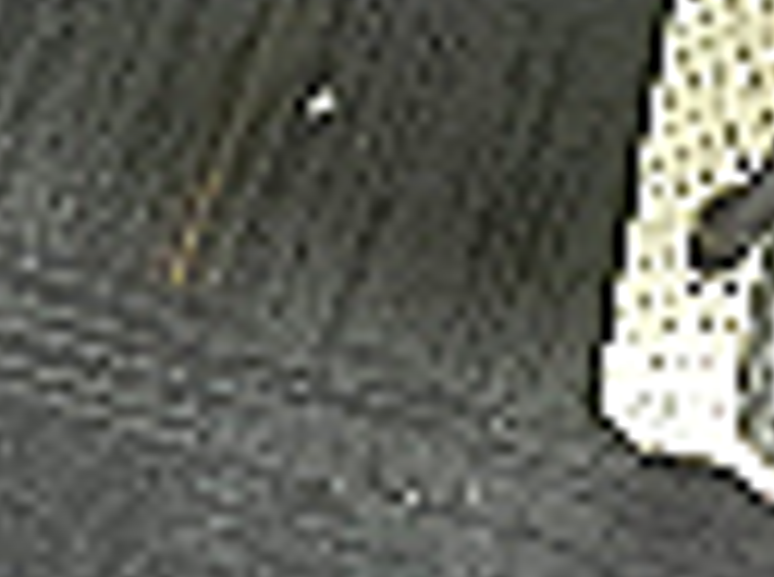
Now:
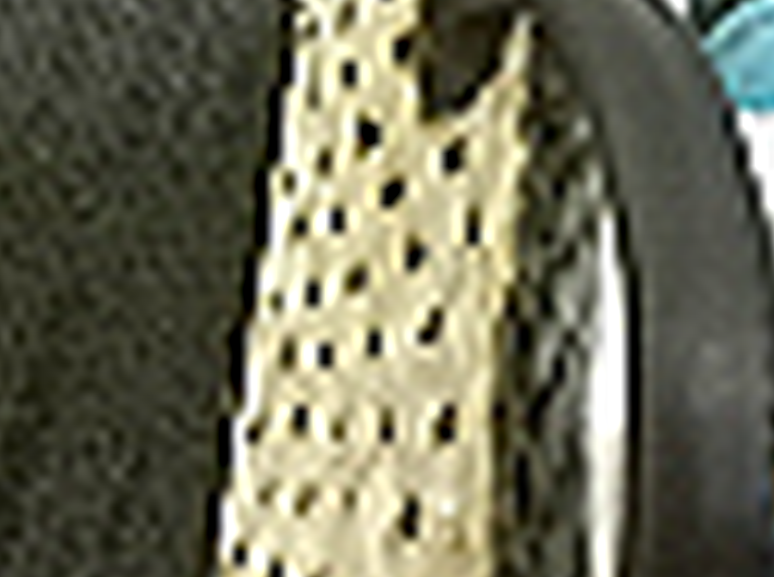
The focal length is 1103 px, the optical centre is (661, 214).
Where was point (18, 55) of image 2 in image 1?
out of view
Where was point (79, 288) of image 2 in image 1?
[577, 18]
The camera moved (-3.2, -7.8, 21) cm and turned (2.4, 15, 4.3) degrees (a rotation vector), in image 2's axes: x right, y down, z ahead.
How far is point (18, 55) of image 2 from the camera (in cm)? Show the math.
In image 1: out of view, so can't triangulate
Estimated depth ≈ 26.4 cm
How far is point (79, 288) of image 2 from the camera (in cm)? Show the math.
In image 1: (577, 18)
Lens distortion: small
Without the rotation = (577, 18) rotated by (-2.4, -15, -4.3) degrees = (261, 74)
Disparity in y = 74 - 288 = -214 px
Pixels from centre = 74 - 214 = -140 px
Depth = (focal length · move down - pixels from centre · move ahead) / disparity = (1103 · (-7.8) - (-140) · 21) / (-214) = (-8603.4 - (-2940)) / (-214) = -5663.4 / (-214) = 26.5 cm
